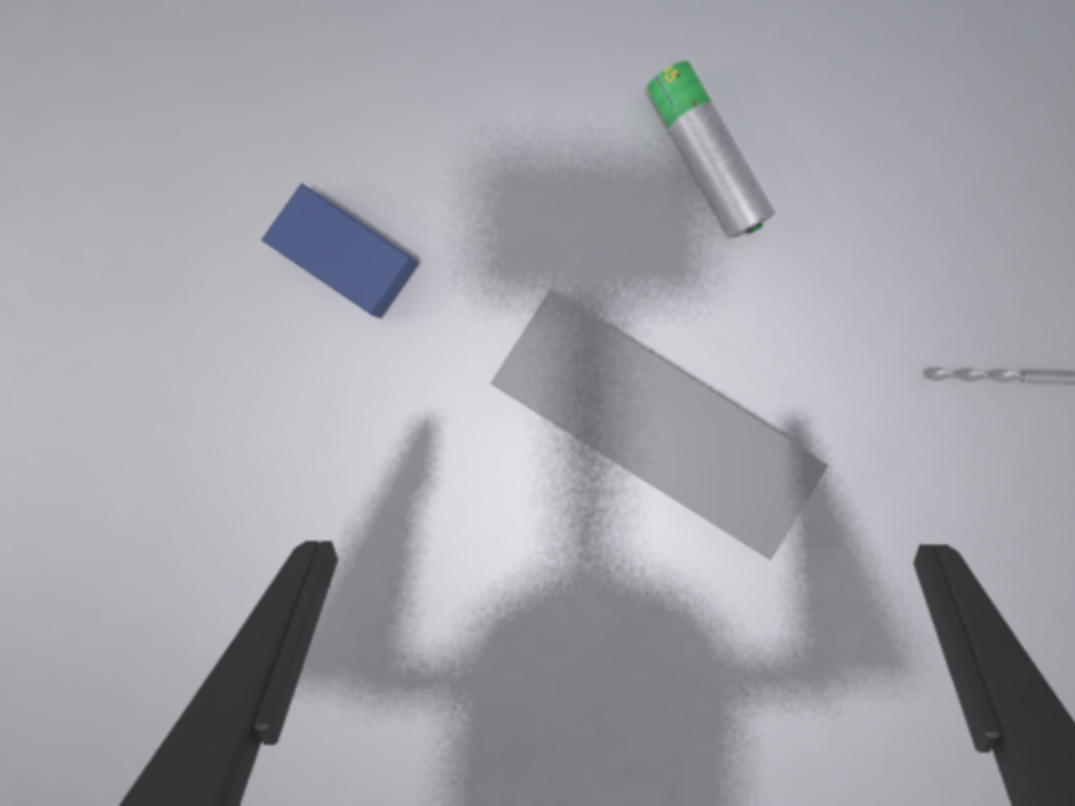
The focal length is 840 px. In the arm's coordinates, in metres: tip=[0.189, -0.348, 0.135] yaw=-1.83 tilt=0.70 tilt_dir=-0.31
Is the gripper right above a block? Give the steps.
Block: at (660, 425)
Spot straight below the gripper: (606, 475)
Gap right in the picture: about 0.015 m
Gap up in the picture: about 0.014 m
Picture right, in the arm's axes = (cos(yaw), sin(yaw)) = (cos(-1.83), sin(-1.83)) = (-0.256, -0.967)
Picture up, in the arm's axes = (-sin(yaw), cos(yaw)) = (0.967, -0.256)
Move = gap right * picture right + gap up * picture up = 0.015 * (-0.256, -0.967) + 0.014 * (0.967, -0.256) = (0.010, -0.018) m
New position = tip + move = (0.189, -0.348) + (0.010, -0.018) = (0.199, -0.366) m
Distance to move = sqrt(0.010^2 + (-0.018)^2) = 0.021 m
Lined up (within 0.02 m)? 0.021 >= 0.02, so no
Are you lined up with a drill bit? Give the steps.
Drill bit: at (1022, 376)
Spot straight below the gripper: (606, 475)
Gap right in the picture: about 0.121 m
Gap up in the picture: about 0.029 m
Picture right, in the arm's axes = (cos(yaw), sin(yaw)) = (cos(-1.83), sin(-1.83)) = (-0.256, -0.967)
Picture up, in the arm's axes = (-sin(yaw), cos(yaw)) = (0.967, -0.256)
Move = gap right * picture right + gap up * picture up = 0.121 * (-0.256, -0.967) + 0.029 * (0.967, -0.256) = (-0.003, -0.124) m
New position = tip + move = (0.189, -0.348) + (-0.003, -0.124) = (0.186, -0.472) m
Distance to move = sqrt((-0.003)^2 + (-0.124)^2) = 0.124 m
Lined up (within 0.02 m)? 0.124 >= 0.02, so no
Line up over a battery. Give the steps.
Battery: at (710, 148)
Spot straight below the gripper: (606, 475)
Gap right in the picture: about 0.029 m
Gap up in the picture: about 0.091 m
Picture right, in the arm's axes = (cos(yaw), sin(yaw)) = (cos(-1.83), sin(-1.83)) = (-0.256, -0.967)
Picture up, in the arm's axes = (-sin(yaw), cos(yaw)) = (0.967, -0.256)
Move = gap right * picture right + gap up * picture up = 0.029 * (-0.256, -0.967) + 0.091 * (0.967, -0.256) = (0.081, -0.051) m
New position = tip + move = (0.189, -0.348) + (0.081, -0.051) = (0.270, -0.399) m
Distance to move = sqrt(0.081^2 + (-0.051)^2) = 0.096 m
Lined up before the move (within 0.02 m)? 0.096 >= 0.02, so no
